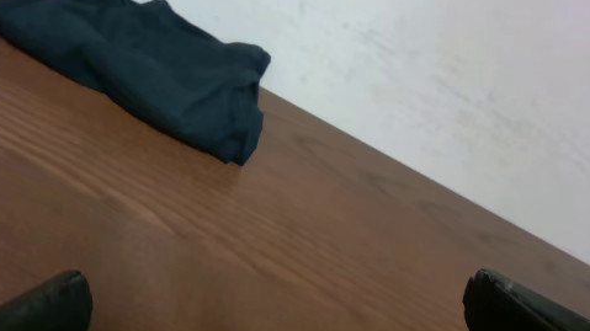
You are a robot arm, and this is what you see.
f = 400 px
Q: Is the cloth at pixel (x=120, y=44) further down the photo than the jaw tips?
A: No.
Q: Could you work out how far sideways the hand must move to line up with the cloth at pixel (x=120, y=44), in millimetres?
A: 164 mm left, roughly.
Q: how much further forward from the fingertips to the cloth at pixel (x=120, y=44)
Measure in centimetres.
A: It's 34.3 cm.
